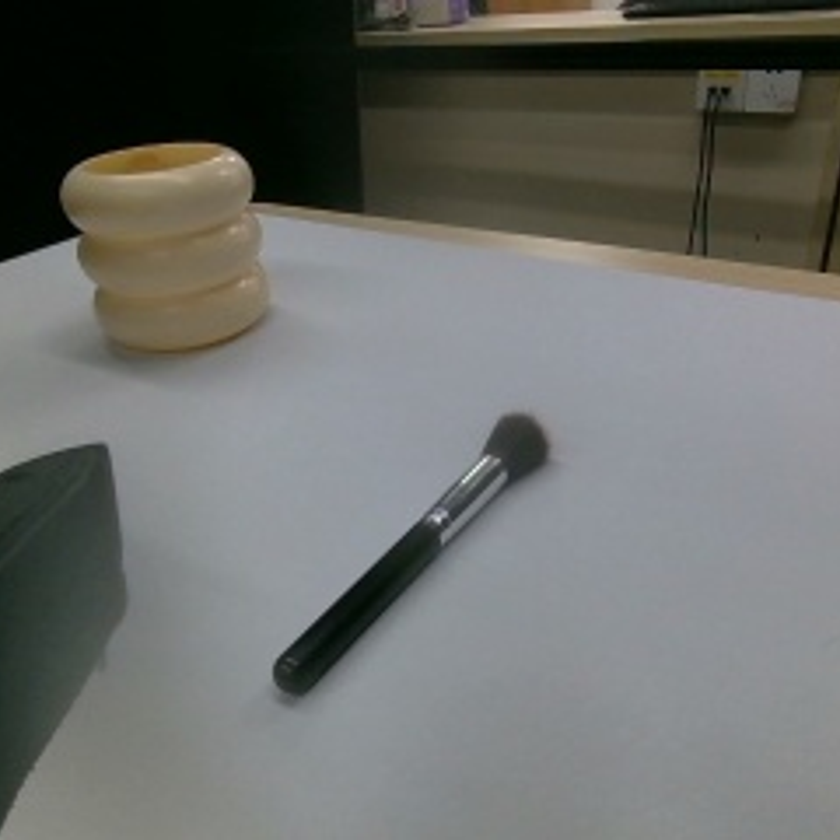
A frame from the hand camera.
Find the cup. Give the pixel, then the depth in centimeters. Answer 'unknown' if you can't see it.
<166, 246>, 39.7 cm

